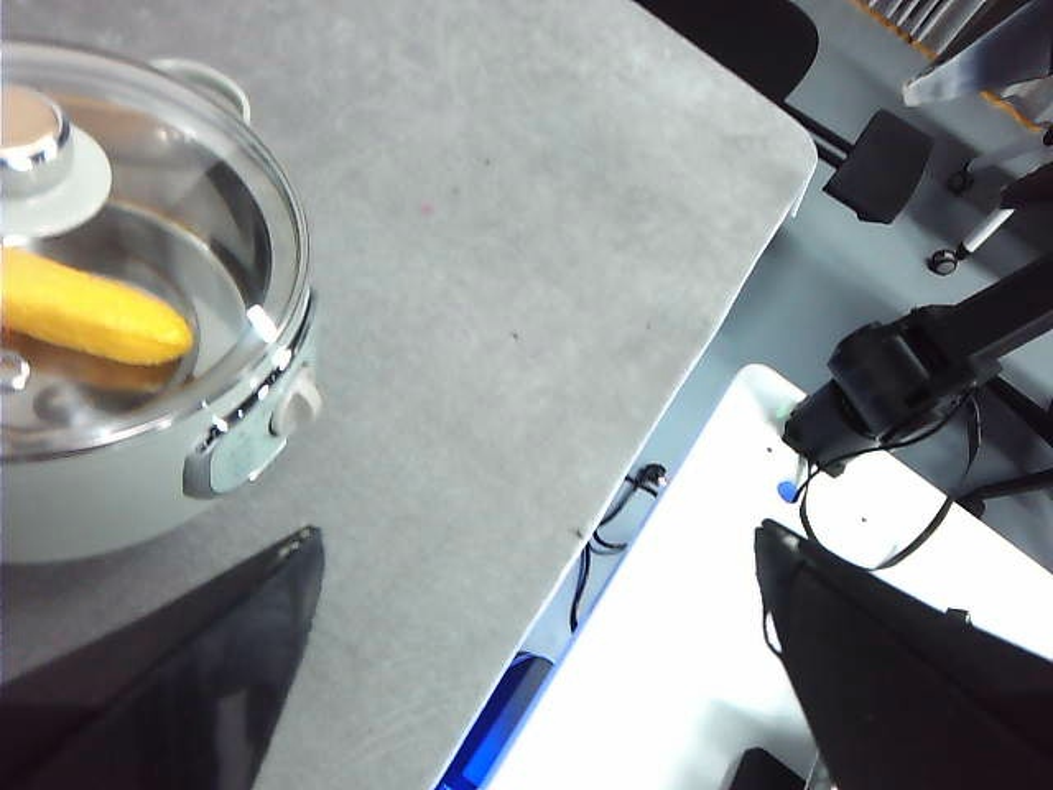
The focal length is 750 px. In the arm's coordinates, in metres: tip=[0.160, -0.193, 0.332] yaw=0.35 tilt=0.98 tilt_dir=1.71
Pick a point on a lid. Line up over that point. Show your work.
Lid: at (140, 185)
Spot straight below the gripper: (348, 781)
Offset right in the picture ~ -0.168 m
Offset up in the picture ~ 0.291 m
Picture right, in the arm's axes = (cos(yaw), sin(yaw)) = (cos(0.35), sin(0.35)) = (0.939, 0.343)
Picture up, in the arm's axes = (-sin(yaw), cos(yaw)) = (-0.343, 0.939)
Move = offset right * picture right + offset up * picture up = -0.168 * (0.939, 0.343) + 0.291 * (-0.343, 0.939) = (-0.258, 0.216) m
New position = tip + move = (0.160, -0.193) + (-0.258, 0.216) = (-0.098, 0.023) m
Length of the move = sqrt((-0.258)**2 + 0.216**2) = 0.336 m
Lined up to begin with (within 0.02 m)? 0.336 >= 0.02, so no
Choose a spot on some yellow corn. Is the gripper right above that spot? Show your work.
Yellow corn: at (71, 308)
Spot straight below the gripper: (348, 781)
Offset right in the picture ~ -0.163 m
Offset up in the picture ~ 0.174 m
Picture right, in the arm's axes = (cos(yaw), sin(yaw)) = (cos(0.35), sin(0.35)) = (0.939, 0.343)
Picture up, in the arm's axes = (-sin(yaw), cos(yaw)) = (-0.343, 0.939)
Move = offset right * picture right + offset up * picture up = -0.163 * (0.939, 0.343) + 0.174 * (-0.343, 0.939) = (-0.213, 0.107) m
New position = tip + move = (0.160, -0.193) + (-0.213, 0.107) = (-0.053, -0.086) m
Length of the move = sqrt((-0.213)**2 + 0.107**2) = 0.238 m
Lined up (within 0.02 m)? 0.238 >= 0.02, so no
